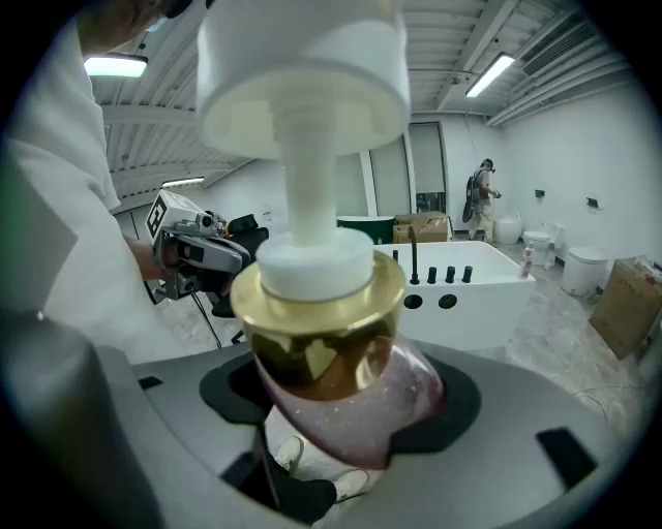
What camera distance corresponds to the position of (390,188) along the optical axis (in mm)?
3263

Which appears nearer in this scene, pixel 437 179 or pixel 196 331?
pixel 196 331

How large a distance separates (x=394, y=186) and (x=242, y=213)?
175.01 inches

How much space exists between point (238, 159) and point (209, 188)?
1.910 m

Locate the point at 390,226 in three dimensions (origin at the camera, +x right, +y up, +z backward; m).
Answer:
(1.133, 0.723, -2.971)

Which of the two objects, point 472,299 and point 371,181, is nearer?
point 472,299

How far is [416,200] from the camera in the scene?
3.219m

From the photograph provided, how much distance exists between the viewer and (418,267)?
972mm

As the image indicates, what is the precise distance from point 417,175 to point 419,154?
0.470 meters

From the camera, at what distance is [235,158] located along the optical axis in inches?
140.52

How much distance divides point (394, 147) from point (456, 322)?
3.636 m

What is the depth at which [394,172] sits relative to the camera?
3.088 m

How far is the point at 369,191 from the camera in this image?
334.4 centimetres

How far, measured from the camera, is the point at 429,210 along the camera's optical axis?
3.223 metres

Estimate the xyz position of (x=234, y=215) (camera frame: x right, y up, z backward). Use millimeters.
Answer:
(-3284, 1580, -4562)

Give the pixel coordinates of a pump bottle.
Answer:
[321, 341]

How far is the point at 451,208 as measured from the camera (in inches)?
111.17

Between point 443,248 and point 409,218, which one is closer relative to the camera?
point 443,248
